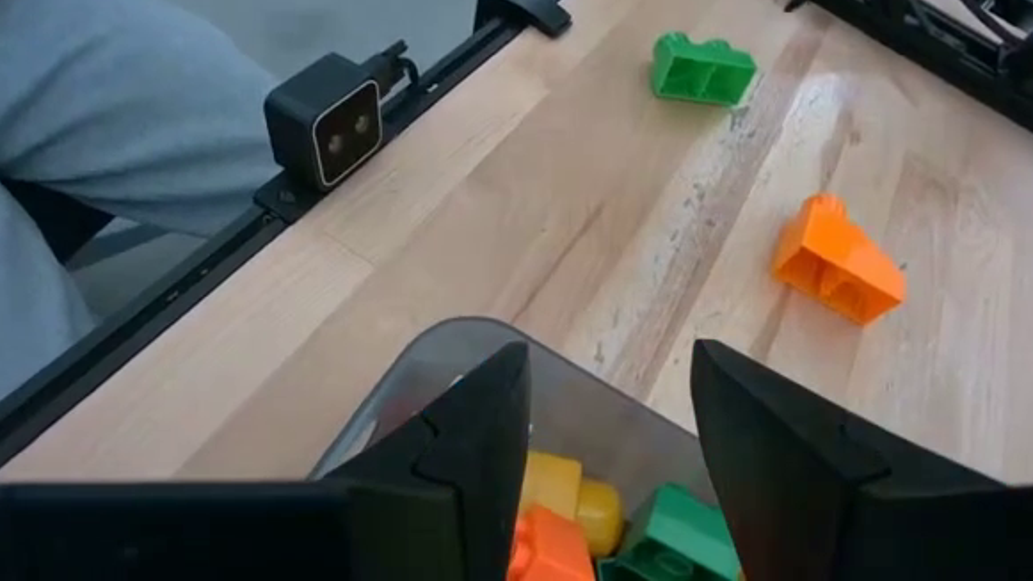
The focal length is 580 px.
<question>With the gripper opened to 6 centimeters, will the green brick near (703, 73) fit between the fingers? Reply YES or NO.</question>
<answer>YES</answer>
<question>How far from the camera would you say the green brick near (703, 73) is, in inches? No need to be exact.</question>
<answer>15 inches</answer>
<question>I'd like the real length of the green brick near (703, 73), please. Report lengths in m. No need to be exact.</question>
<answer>0.07 meters</answer>
